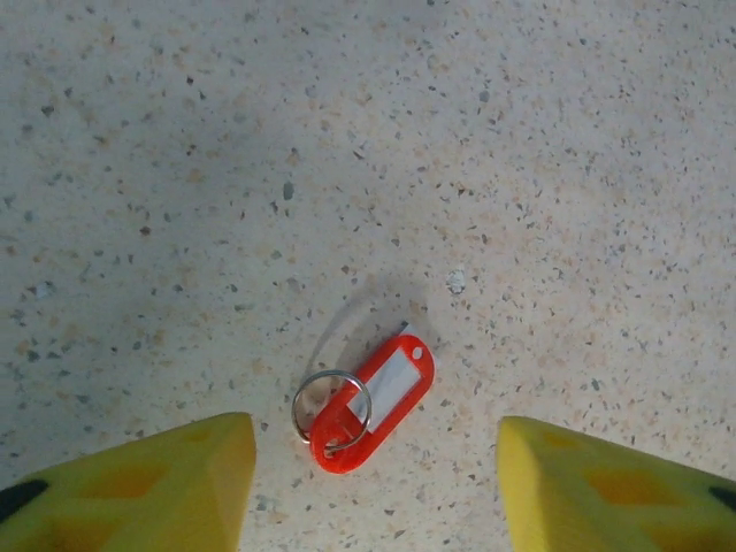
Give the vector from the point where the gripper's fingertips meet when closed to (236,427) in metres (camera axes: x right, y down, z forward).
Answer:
(-0.026, -0.006, -0.010)

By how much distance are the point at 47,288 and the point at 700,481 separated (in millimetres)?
139

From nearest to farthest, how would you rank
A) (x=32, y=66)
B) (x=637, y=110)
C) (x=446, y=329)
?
(x=32, y=66)
(x=446, y=329)
(x=637, y=110)

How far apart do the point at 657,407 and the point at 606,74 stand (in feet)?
0.471

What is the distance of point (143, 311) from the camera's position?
117mm

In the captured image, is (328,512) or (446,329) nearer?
(328,512)

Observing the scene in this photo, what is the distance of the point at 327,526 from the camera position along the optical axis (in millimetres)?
129

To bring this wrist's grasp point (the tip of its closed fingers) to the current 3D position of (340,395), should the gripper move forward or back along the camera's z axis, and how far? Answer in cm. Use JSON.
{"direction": "forward", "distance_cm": 3.9}

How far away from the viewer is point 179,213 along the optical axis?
0.123 metres

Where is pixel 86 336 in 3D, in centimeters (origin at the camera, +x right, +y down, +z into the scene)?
(-7.1, 1.5, 11.2)

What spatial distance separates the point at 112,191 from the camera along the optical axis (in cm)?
11.8

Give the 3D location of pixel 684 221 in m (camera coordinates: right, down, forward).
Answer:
(0.145, -0.025, 0.202)

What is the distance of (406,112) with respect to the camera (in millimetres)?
154

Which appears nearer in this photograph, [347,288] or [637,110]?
[347,288]

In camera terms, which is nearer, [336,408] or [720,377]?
[336,408]

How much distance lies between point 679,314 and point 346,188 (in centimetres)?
15.9

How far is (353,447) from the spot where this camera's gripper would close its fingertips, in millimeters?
43

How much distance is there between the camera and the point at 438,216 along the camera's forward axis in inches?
6.07

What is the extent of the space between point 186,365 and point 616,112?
198 millimetres

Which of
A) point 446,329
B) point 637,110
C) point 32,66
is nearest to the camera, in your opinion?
point 32,66

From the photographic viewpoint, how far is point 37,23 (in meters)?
0.115

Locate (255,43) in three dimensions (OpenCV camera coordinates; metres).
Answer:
(-0.034, -0.071, 0.136)

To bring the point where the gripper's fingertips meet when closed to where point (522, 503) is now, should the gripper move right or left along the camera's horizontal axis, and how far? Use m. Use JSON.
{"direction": "right", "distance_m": 0.027}

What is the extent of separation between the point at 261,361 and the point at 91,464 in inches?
2.35

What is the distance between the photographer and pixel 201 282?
0.124 metres

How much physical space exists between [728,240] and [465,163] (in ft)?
0.491

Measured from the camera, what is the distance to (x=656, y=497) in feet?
0.213
